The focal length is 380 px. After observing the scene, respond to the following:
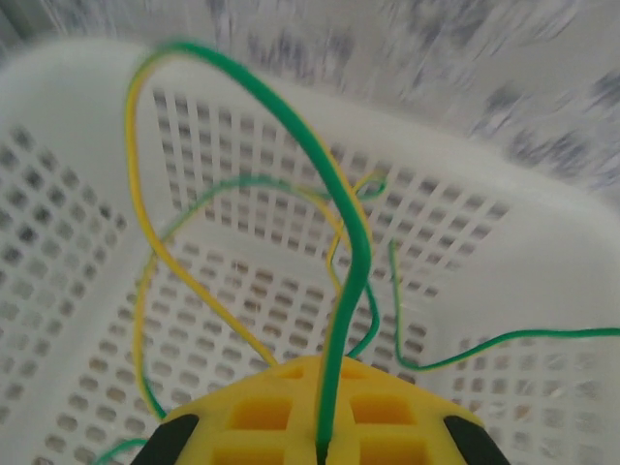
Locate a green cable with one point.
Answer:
[336,339]

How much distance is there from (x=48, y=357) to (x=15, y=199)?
0.285ft

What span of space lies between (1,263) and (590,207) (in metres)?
0.244

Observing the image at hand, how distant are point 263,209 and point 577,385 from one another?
15.6cm

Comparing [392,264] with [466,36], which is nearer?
[466,36]

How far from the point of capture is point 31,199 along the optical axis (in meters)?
0.171

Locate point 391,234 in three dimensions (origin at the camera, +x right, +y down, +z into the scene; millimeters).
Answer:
(38, 1, 189)

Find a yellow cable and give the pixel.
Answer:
[129, 156]

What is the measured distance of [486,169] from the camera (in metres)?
0.149

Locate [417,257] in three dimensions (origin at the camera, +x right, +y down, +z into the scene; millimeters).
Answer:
(53, 12, 195)

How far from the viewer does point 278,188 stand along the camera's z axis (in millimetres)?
188

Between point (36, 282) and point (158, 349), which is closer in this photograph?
point (36, 282)

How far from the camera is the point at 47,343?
196mm

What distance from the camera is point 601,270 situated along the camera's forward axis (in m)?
0.142

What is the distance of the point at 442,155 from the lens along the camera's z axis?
5.93 inches

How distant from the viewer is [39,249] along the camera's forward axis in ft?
0.582

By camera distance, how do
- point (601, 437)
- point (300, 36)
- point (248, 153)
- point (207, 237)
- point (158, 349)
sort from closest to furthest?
1. point (601, 437)
2. point (300, 36)
3. point (248, 153)
4. point (158, 349)
5. point (207, 237)

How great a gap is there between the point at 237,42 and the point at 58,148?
9.7cm

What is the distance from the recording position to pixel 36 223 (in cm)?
17.5
